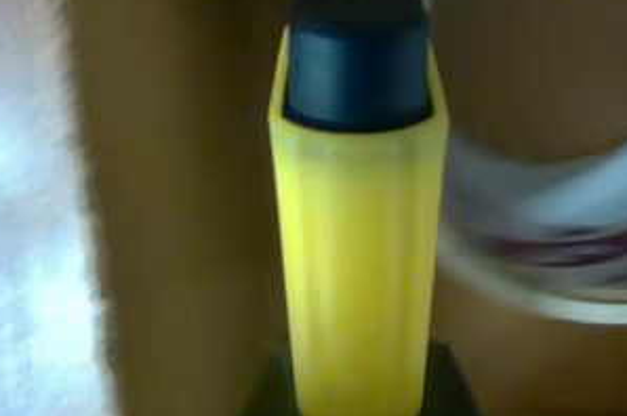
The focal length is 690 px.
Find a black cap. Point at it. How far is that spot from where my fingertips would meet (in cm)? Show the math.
Where the fingertips would meet: at (362, 378), depth ≈ 9.5 cm
Black cap: at (358, 87), depth ≈ 5.7 cm
Ahead = object depth - fingertip depth = 5.7 - 9.5 = -3.8 cm
Right of the fingertips ≈ 0.0 cm
Down from the fingertips ≈ -3.8 cm
Total distance = sqrt(ahead^2 + right^2 + down^2) = sqrt((-3.8)^2 + 0.0^2 + (-3.8)^2) = 5.4 cm
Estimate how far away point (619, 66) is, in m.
0.18
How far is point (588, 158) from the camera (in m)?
0.19
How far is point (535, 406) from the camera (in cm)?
22.2
